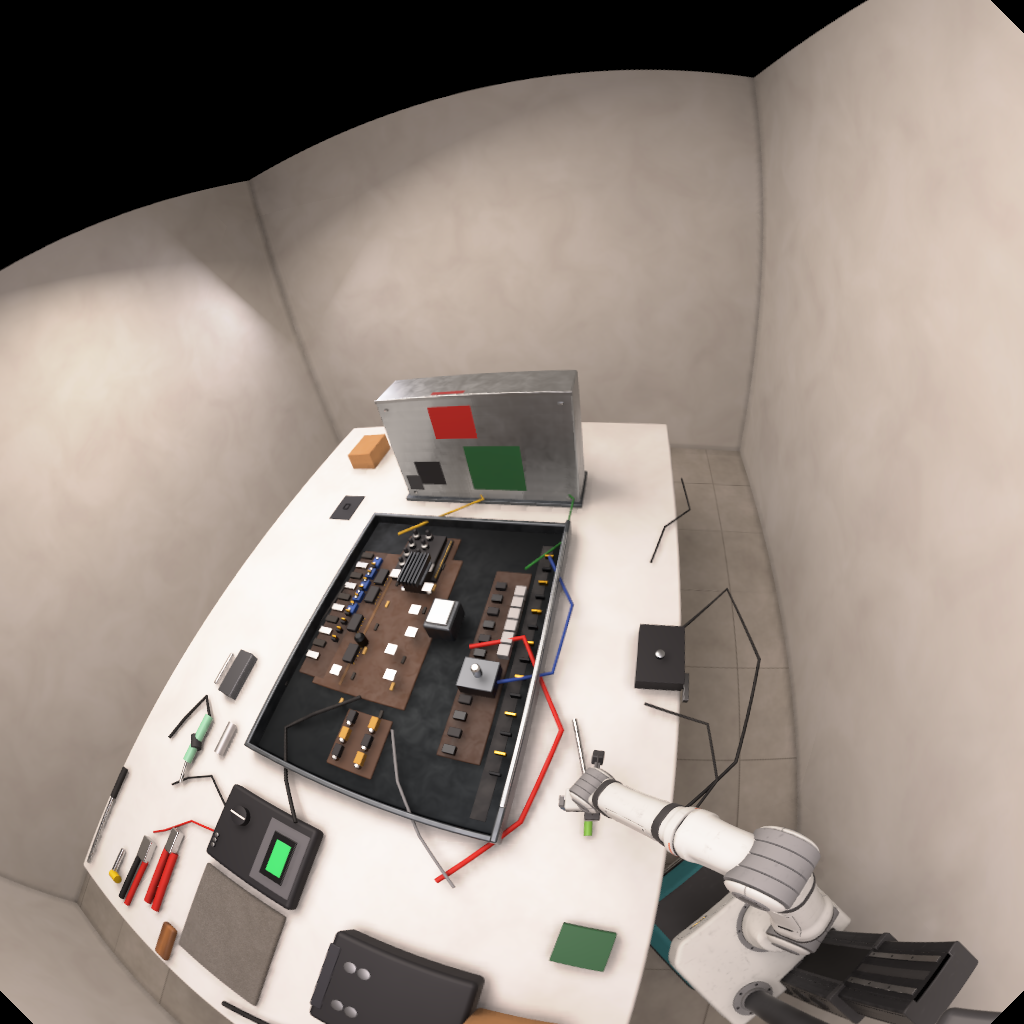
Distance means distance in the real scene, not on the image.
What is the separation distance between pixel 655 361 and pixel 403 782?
105.39 inches

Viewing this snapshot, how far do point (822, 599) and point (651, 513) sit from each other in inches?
32.74

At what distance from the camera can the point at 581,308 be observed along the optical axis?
245.6cm

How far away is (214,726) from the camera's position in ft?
3.445

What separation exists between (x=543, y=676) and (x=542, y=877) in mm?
548

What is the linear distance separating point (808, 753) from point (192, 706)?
235.4 cm

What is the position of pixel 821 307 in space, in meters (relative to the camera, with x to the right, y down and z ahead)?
(1.294, -0.855, 1.288)

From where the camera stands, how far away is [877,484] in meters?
1.000

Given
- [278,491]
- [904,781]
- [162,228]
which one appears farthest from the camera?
[278,491]

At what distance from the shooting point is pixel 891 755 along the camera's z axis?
2.260ft

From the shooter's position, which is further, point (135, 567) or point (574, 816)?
point (135, 567)

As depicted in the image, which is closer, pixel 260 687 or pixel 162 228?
pixel 260 687

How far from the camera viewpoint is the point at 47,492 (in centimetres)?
120.8

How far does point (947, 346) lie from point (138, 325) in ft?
11.525

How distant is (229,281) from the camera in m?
2.223

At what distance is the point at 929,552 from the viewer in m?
0.712

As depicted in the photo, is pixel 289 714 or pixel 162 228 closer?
pixel 289 714

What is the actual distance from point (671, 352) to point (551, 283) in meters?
0.895

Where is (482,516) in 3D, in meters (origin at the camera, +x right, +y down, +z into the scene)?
(-0.115, 0.017, 1.638)

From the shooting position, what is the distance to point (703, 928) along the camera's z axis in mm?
504

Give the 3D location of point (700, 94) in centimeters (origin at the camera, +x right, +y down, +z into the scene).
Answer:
(102.8, -227.7, 132.2)

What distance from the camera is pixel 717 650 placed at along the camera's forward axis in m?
1.768

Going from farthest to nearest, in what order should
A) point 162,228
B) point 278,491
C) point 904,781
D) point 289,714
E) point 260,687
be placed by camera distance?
point 278,491, point 162,228, point 260,687, point 289,714, point 904,781
